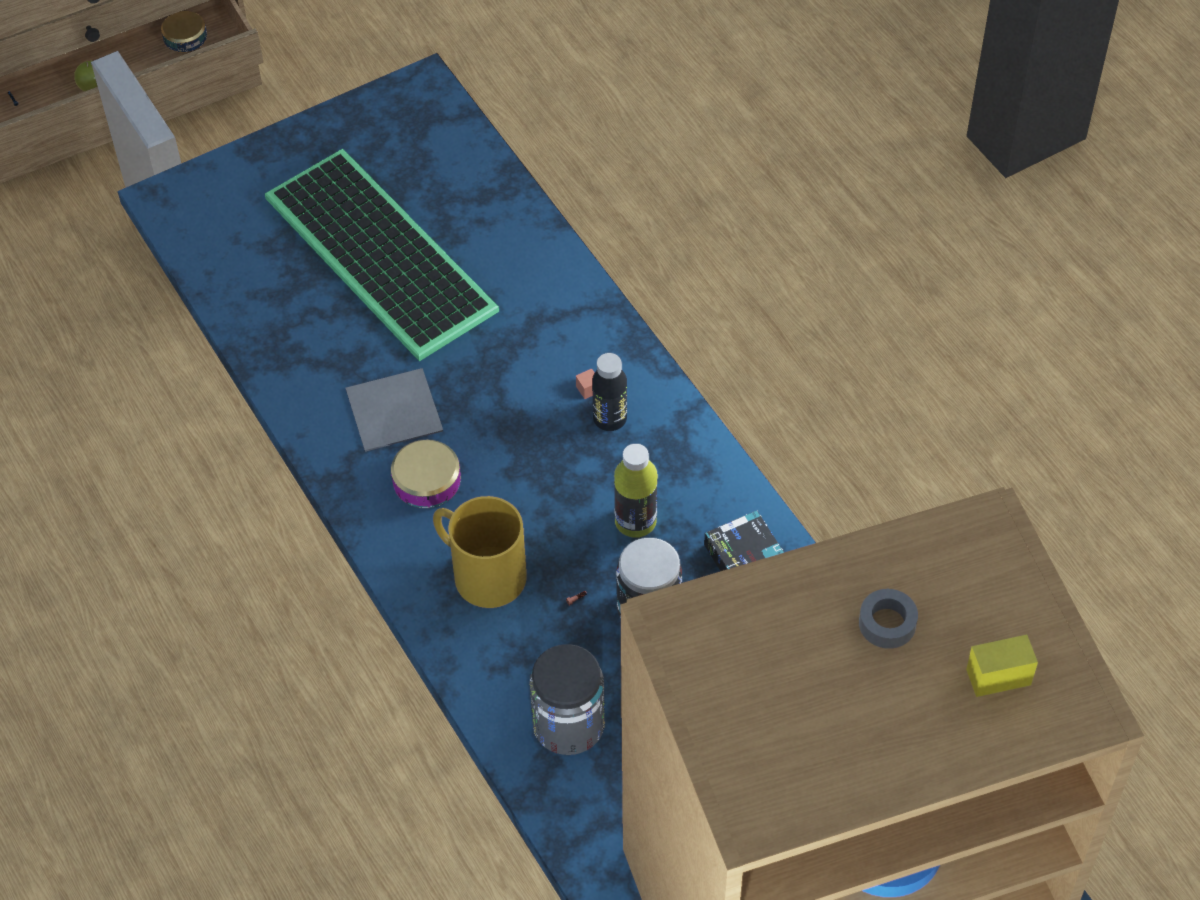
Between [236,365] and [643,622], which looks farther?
[236,365]

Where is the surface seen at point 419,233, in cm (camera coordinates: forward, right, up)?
(311.5, -24.3, 29.2)

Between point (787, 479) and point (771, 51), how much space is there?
1027 millimetres

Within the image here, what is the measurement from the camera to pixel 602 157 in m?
4.46

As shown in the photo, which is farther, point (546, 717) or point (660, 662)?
point (546, 717)

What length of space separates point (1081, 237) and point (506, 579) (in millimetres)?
1952

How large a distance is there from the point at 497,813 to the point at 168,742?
553 millimetres

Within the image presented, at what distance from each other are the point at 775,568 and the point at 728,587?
50mm

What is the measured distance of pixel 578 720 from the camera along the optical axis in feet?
8.57

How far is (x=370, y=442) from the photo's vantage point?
293.5cm

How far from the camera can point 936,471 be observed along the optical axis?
4036 millimetres

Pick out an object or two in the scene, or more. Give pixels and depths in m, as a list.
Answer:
- block (1001,665): 2.080 m
- keyboard (382,254): 3.091 m

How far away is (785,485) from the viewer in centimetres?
402.3

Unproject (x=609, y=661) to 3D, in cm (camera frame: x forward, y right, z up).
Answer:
(275.5, 1.1, -25.2)

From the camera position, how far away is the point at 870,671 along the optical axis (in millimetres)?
2128

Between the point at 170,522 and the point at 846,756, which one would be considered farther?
the point at 170,522

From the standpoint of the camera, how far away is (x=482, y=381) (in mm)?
2991

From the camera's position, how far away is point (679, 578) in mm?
2718
